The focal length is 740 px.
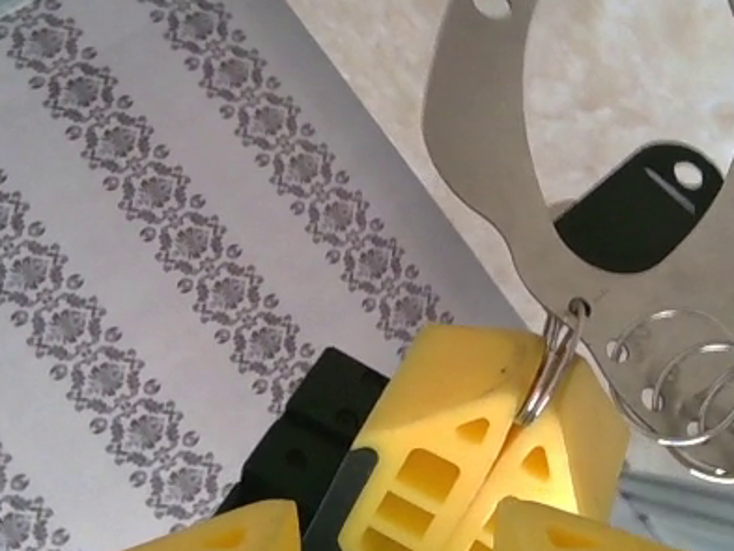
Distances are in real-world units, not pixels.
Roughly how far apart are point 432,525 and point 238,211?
0.610 meters

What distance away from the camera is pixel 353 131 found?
0.760 meters

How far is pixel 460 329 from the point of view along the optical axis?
0.491ft

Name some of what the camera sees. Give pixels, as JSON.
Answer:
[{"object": "keyring", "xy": [464, 83]}]

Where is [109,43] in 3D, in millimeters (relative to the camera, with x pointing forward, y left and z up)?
(723, 253, 228)

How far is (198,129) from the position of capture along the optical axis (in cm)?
73.0

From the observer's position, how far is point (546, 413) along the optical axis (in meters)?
0.126

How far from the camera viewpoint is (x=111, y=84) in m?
0.718

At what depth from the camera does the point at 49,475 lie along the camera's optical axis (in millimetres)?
659

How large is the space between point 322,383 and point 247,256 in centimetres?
52.8

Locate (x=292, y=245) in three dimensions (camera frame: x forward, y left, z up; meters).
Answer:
(0.732, 0.074, 0.030)

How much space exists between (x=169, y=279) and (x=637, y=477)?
48.7cm

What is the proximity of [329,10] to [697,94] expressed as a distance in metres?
0.370

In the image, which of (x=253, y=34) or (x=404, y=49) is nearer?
(x=404, y=49)

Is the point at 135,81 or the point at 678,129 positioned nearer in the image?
the point at 678,129

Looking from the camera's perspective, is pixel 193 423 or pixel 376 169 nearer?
pixel 193 423

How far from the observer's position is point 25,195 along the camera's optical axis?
0.688 m

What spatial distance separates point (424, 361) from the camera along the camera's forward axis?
146mm
